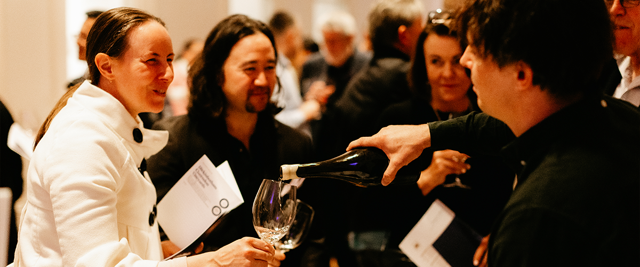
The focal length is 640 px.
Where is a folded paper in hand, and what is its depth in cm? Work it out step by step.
Location: (197, 203)
Endpoints: (167, 257), (228, 163)
Apparent size = √((228 - 167)² + (257 - 163)²) = 112 px
Actual size ≈ 23.3 cm
Distance = focal length × actual size / apparent size = 640 × 23.3 / 112 = 133.1 cm
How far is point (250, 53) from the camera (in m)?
1.594
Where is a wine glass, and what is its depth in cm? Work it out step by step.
Location: (274, 210)
Endpoints: (268, 243), (279, 180)
Apparent size = √((279 - 268)² + (243 - 180)²) = 64 px
Actual size ≈ 11.7 cm
Distance = focal length × actual size / apparent size = 640 × 11.7 / 64 = 117.0 cm
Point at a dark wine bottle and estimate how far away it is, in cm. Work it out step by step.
Location: (349, 169)
Endpoints: (280, 169), (418, 173)
Apparent size = √((418 - 280)² + (173 - 169)²) = 138 px
Actual size ≈ 26.6 cm
Distance = focal length × actual size / apparent size = 640 × 26.6 / 138 = 123.4 cm
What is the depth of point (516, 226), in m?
0.905
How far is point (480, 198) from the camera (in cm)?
155.3
